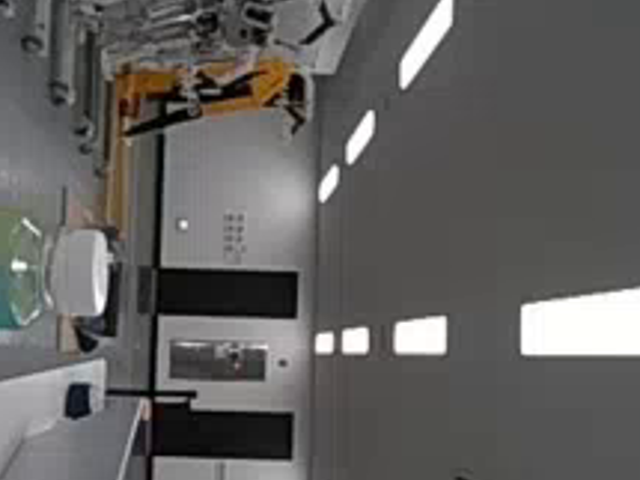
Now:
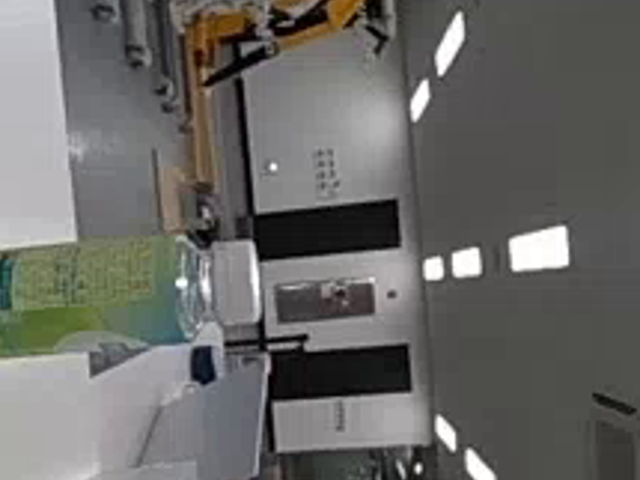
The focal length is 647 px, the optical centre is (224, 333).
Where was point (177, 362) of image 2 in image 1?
[47, 394]
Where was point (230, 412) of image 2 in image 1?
[96, 448]
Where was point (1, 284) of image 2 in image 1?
out of view
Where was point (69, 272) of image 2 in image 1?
out of view
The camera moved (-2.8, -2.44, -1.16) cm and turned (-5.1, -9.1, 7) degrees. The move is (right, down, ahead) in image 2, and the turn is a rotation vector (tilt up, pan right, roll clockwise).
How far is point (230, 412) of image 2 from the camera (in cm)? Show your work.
In image 1: (96, 448)
Lens distortion: small
Without the rotation = (96, 448) rotated by (5.1, 9.1, -7) degrees = (212, 396)
Shift in x = 212 - 230 = -18 px
Pixels from centre = 212 - 224 = -12 px
Depth = (focal length * move right - pixels from centre * move ahead) / shift = (647 * (-2.8) - (-12) * (-1.16)) / (-18) = (-1811.6 - 13.92) / (-18) = -1825.52 / (-18) = 101.4 cm
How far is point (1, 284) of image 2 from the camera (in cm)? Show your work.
In image 1: out of view, so can't triangulate
Estimated depth ~ 29.9 cm
